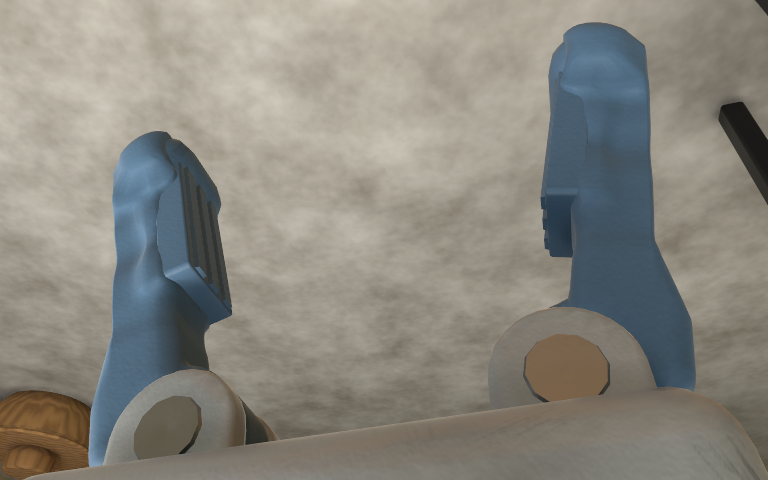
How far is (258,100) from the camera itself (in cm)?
161.6

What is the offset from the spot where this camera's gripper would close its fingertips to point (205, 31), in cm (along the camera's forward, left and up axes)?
(133.8, 45.0, 50.4)

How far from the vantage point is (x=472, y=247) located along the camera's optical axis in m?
2.089

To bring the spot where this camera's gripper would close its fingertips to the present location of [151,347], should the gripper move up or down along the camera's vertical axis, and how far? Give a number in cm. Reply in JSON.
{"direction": "down", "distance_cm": 4.1}

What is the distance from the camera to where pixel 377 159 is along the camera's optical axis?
1775mm

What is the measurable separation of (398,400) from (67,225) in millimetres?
1818

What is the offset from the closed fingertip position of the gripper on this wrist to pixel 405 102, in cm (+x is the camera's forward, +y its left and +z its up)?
(149.3, -6.4, 36.1)

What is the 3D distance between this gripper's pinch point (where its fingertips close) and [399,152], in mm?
1651

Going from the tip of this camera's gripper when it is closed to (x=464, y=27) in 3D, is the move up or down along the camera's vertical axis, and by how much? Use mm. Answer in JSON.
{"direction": "up", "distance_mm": 508}

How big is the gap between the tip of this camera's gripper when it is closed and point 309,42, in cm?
145.3

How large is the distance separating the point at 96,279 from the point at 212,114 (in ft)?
3.380

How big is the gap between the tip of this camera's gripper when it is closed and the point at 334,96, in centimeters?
153.4

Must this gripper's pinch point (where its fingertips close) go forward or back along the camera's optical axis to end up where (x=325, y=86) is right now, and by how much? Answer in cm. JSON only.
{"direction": "forward", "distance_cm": 145.7}

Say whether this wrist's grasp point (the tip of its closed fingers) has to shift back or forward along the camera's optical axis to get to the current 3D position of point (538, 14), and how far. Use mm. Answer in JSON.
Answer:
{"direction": "forward", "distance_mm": 1291}

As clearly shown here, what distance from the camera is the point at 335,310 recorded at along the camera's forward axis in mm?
2414

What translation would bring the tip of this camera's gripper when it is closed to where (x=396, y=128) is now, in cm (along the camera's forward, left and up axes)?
(156.3, -4.0, 30.2)

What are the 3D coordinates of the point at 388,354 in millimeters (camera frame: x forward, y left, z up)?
(2688, -21, -536)

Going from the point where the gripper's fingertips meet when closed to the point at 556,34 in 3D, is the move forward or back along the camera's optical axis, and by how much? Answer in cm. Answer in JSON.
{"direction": "forward", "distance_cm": 133.0}

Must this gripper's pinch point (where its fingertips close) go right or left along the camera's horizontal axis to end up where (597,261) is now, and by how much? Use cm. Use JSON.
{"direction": "right", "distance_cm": 3.1}

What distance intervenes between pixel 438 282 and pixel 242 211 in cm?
80.0
